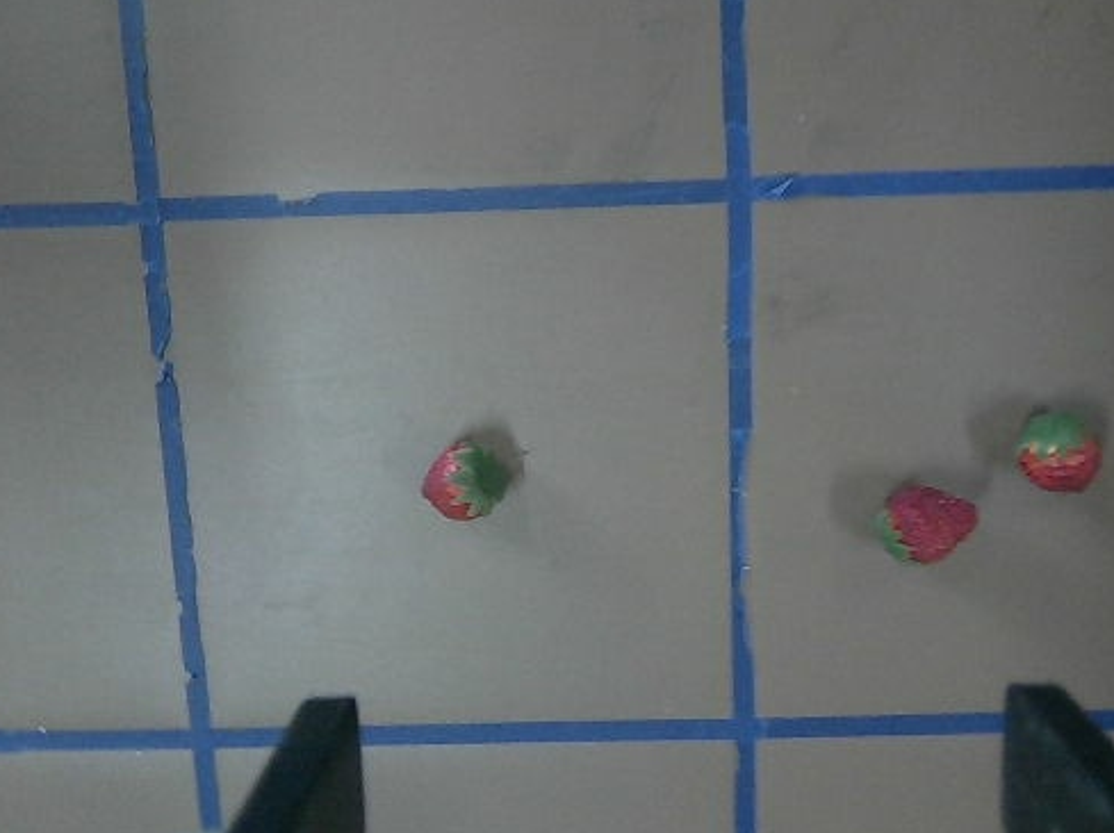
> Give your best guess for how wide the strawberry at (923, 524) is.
31 mm.
